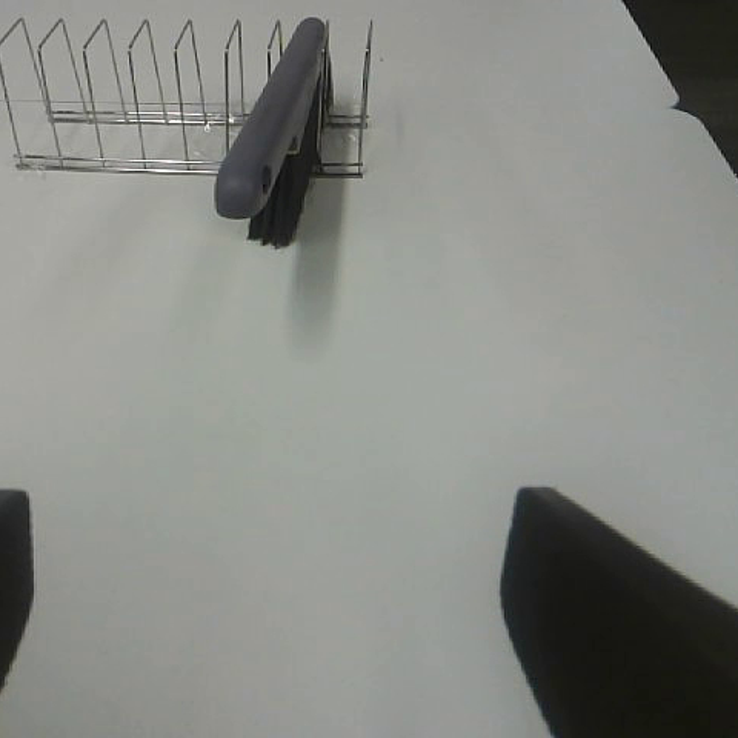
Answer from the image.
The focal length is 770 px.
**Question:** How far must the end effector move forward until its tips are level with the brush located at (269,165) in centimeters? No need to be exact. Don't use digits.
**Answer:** Thirty-three centimetres

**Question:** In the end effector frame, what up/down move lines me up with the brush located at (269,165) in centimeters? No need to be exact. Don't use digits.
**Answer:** Up: one centimetre

